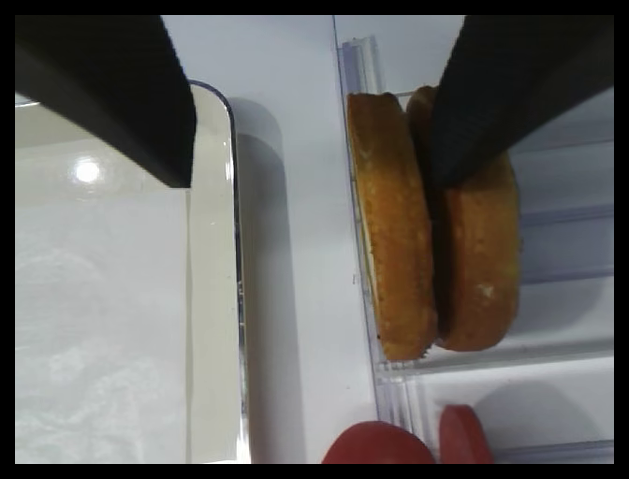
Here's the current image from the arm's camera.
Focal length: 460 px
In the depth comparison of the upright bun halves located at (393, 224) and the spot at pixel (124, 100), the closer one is the spot at pixel (124, 100).
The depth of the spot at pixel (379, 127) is 14 cm.
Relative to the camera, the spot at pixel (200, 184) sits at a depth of 25 cm.
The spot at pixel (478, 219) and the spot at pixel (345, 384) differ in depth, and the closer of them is the spot at pixel (478, 219).
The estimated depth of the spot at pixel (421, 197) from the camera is 13 cm.
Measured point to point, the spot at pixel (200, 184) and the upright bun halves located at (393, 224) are 15 cm apart.
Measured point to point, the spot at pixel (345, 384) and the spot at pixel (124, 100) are 17 cm apart.
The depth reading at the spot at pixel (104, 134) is 9 cm.
